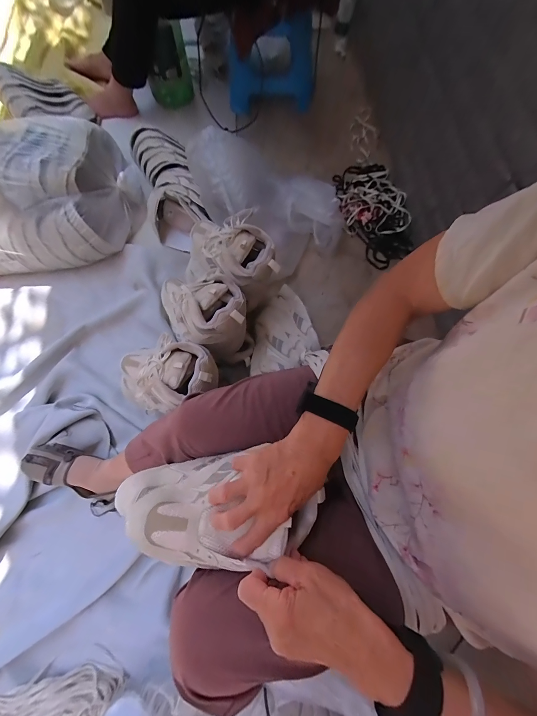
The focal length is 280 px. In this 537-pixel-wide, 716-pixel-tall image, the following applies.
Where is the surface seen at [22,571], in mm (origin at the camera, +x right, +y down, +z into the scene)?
(-564, 491, 648)

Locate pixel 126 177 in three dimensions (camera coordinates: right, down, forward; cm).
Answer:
(-43.8, -55.7, 87.2)

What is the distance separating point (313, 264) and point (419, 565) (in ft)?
2.614

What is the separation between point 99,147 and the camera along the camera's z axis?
827 millimetres

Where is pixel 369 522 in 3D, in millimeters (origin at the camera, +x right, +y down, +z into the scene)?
(130, 213, 364)

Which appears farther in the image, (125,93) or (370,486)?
(125,93)

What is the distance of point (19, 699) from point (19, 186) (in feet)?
3.774

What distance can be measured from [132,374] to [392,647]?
56.4cm

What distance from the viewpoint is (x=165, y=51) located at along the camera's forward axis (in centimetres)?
94.7

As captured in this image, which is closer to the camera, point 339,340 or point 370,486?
point 339,340

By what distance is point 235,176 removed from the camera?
77.4cm

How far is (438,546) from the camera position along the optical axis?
0.263 meters

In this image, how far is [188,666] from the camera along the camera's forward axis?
0.276m

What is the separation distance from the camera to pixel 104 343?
78.7 cm

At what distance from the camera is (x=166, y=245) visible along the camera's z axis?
0.954 m

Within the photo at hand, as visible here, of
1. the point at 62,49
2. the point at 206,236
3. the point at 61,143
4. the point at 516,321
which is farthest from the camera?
the point at 62,49

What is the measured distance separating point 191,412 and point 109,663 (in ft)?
2.148

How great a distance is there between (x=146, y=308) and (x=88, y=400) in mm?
284

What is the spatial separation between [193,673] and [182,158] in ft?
3.613

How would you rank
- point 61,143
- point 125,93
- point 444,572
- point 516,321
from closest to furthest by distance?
point 516,321
point 444,572
point 61,143
point 125,93

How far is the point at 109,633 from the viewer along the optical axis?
620mm

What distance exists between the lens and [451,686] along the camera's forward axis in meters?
0.215

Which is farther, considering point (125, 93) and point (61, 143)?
point (125, 93)
